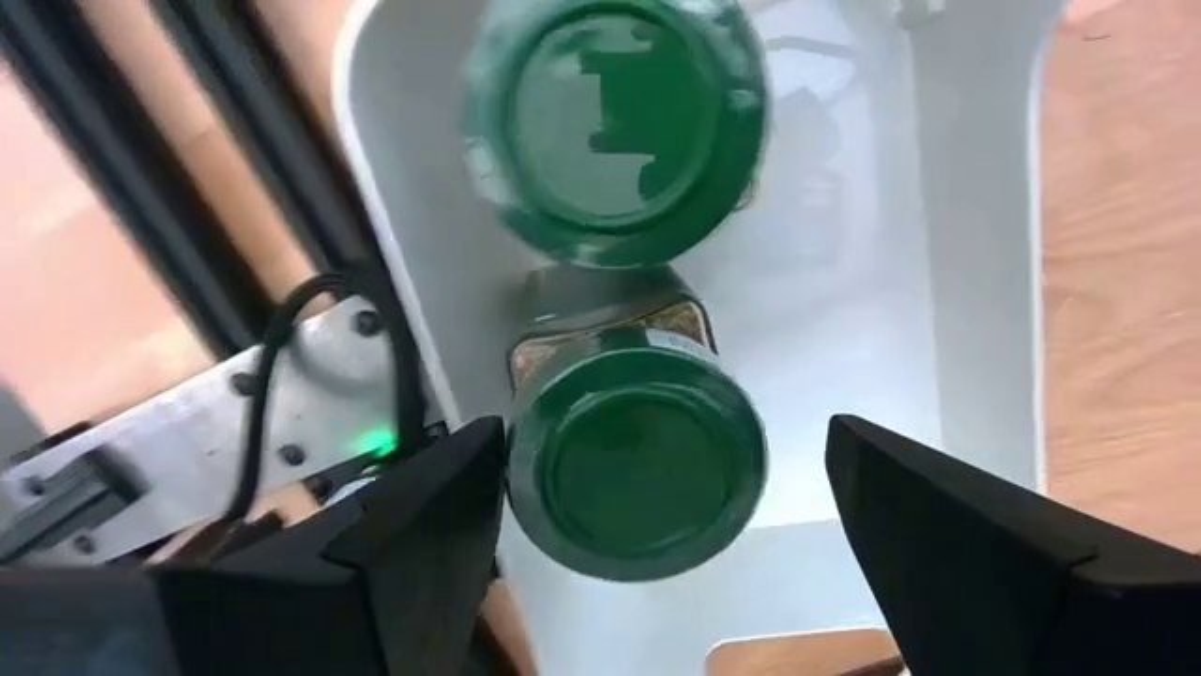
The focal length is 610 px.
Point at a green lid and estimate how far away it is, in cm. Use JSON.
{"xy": [635, 459], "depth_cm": 9.3}
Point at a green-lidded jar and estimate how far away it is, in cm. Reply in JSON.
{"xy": [614, 122], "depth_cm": 8.4}
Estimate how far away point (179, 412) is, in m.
0.221
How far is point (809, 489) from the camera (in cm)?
22.2
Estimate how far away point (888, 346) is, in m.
0.202
